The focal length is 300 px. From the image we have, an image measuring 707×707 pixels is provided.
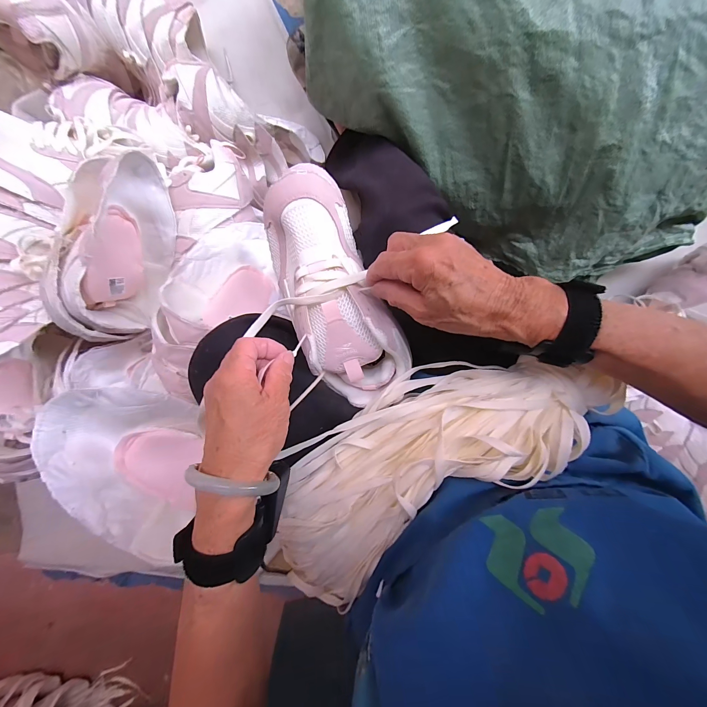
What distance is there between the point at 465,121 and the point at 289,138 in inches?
13.10

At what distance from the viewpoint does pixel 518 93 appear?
1.183ft

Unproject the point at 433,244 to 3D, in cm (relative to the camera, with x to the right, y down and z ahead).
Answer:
(5.9, -8.0, 22.1)

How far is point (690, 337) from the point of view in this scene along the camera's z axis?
189mm

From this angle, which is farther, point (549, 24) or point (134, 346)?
point (134, 346)

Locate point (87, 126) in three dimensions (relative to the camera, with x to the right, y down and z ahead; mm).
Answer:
(-369, -315, 417)

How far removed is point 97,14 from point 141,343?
53.5 cm

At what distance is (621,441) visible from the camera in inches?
11.48

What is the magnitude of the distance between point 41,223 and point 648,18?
749 millimetres

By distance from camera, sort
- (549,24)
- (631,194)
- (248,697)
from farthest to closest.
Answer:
(631,194) → (549,24) → (248,697)

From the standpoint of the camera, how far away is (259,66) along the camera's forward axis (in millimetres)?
642

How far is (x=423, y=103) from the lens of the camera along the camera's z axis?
0.390m

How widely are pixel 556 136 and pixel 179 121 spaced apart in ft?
1.905

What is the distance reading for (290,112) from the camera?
0.643 metres

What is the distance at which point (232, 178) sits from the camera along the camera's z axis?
453 mm

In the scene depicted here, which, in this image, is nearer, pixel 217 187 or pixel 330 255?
pixel 330 255

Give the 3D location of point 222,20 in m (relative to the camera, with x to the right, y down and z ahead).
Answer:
(-0.271, -0.685, 0.619)

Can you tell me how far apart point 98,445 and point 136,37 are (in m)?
0.658

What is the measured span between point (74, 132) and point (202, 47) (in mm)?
380

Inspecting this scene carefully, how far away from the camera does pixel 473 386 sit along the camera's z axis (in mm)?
288

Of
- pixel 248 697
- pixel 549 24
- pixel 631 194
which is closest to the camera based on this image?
pixel 248 697

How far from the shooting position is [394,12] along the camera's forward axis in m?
0.345

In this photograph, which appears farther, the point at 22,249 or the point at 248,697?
the point at 22,249
